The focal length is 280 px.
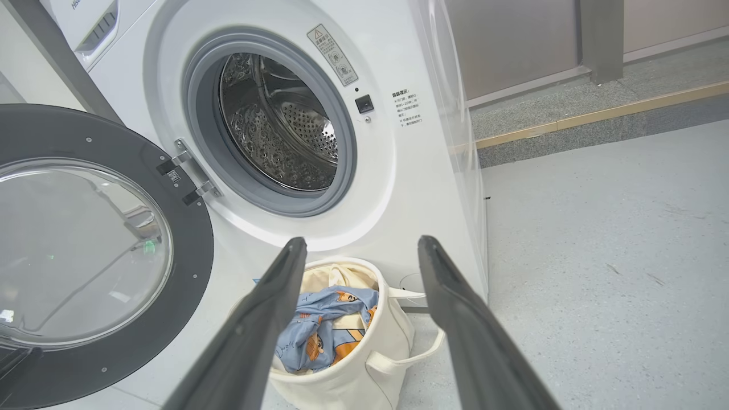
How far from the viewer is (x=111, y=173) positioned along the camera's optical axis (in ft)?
1.516

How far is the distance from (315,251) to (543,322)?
1.596 feet

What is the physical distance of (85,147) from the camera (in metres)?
0.436

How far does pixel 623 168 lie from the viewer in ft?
2.596

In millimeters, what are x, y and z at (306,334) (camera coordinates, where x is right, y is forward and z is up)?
(-97, 484, -224)

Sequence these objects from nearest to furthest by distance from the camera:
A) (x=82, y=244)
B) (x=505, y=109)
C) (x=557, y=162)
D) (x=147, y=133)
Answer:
(x=82, y=244), (x=147, y=133), (x=557, y=162), (x=505, y=109)

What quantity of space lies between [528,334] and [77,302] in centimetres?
78.8

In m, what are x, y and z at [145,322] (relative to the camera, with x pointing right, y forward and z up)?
(-0.397, 0.502, -0.213)

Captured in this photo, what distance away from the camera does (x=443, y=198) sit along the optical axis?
442 millimetres

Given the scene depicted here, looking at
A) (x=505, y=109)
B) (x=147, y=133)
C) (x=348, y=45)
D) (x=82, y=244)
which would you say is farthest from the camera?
(x=505, y=109)

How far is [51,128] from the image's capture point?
40.1 centimetres

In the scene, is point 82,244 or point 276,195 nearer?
point 82,244

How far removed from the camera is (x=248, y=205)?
2.101 ft

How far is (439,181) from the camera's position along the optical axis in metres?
0.427

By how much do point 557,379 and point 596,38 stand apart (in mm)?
1136

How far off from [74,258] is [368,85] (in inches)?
20.96

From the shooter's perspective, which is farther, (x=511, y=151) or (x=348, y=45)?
(x=511, y=151)

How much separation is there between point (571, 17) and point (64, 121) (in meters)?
1.489

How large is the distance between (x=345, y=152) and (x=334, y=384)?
0.343 meters

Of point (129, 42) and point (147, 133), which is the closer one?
point (129, 42)

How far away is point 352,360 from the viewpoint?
380 millimetres

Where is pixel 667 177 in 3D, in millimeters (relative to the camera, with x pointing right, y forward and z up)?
(822, 709, 76)

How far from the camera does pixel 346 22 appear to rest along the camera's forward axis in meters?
0.334
